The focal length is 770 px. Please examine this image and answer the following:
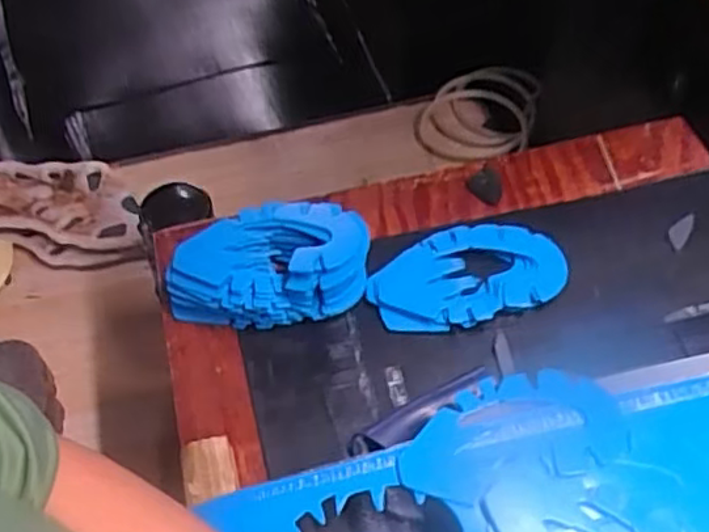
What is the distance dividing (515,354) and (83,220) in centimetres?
58.6

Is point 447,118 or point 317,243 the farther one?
point 447,118

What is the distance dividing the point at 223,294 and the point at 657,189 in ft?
1.111

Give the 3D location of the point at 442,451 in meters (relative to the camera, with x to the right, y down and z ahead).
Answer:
(0.049, 0.104, 0.431)

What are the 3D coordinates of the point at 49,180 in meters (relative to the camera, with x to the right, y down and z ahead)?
(-0.380, -0.106, 0.952)

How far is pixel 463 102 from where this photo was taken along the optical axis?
1.069 metres

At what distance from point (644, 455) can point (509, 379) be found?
84 millimetres

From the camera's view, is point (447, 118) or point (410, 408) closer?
point (410, 408)

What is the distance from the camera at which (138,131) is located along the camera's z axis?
1.309 m

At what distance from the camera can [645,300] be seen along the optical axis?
541mm

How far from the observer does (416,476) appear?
0.423 meters

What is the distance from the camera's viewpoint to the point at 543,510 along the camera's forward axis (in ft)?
1.330

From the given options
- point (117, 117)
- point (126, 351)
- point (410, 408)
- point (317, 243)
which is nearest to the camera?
point (410, 408)

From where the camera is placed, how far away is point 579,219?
598 millimetres

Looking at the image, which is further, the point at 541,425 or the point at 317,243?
the point at 317,243

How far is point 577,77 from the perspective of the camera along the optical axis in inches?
45.86

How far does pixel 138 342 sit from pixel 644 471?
58.1cm

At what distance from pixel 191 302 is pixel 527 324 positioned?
0.231 m

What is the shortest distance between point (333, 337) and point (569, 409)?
166mm

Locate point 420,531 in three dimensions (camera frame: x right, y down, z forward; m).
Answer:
(0.038, 0.156, 0.445)

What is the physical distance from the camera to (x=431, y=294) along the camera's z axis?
53.8 cm

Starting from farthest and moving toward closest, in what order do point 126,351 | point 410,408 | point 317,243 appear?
1. point 126,351
2. point 317,243
3. point 410,408

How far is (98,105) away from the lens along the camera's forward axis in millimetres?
1333
